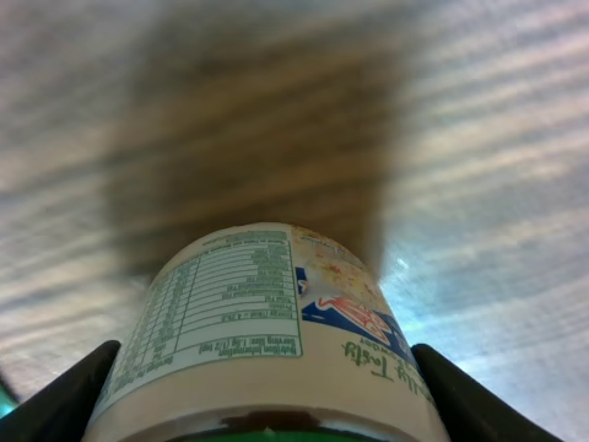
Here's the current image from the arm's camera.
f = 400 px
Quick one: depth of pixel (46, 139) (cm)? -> ~9.4 cm.
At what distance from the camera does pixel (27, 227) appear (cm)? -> ~10.3 cm.
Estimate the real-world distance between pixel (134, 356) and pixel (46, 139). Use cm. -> ~6.1 cm.
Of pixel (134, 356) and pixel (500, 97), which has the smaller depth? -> Pixel (134, 356).
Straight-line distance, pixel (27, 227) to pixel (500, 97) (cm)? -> ~12.4 cm.
